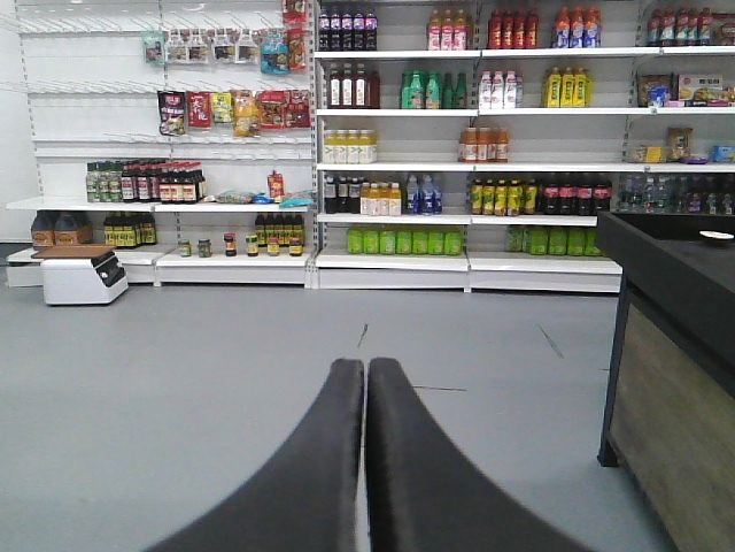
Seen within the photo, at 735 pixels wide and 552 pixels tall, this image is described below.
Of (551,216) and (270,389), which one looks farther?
(551,216)

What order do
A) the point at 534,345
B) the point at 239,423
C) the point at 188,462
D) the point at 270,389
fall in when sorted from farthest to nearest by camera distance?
the point at 534,345, the point at 270,389, the point at 239,423, the point at 188,462

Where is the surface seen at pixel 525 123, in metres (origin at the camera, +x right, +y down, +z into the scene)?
(0.920, -0.767, 3.252)

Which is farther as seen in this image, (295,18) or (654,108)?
(295,18)

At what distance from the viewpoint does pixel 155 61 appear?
3.329m

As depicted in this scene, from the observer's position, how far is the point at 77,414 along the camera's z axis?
75.34 inches

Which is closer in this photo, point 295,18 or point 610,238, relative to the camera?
point 610,238

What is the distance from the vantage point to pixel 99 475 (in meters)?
1.599

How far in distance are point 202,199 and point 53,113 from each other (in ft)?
3.537

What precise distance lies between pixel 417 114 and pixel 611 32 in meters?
1.149

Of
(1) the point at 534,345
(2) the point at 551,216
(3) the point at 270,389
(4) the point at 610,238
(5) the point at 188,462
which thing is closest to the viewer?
(4) the point at 610,238

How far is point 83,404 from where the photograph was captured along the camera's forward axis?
1.981 metres

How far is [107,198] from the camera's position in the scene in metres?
3.360

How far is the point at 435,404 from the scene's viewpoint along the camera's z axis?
197.7 cm

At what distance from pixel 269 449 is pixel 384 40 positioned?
2.359 meters

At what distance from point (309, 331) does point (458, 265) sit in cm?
100.0

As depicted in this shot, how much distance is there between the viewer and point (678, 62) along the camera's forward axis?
10.089ft

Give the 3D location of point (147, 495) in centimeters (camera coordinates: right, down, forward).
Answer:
(-57.0, 62.5, 151.8)

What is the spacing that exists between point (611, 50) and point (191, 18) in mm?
2275

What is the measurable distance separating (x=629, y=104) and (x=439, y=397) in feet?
7.036

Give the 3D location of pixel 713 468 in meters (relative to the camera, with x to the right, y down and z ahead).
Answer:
(0.651, 0.391, 1.065)

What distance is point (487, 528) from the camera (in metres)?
0.063

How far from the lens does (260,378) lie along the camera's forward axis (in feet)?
7.058
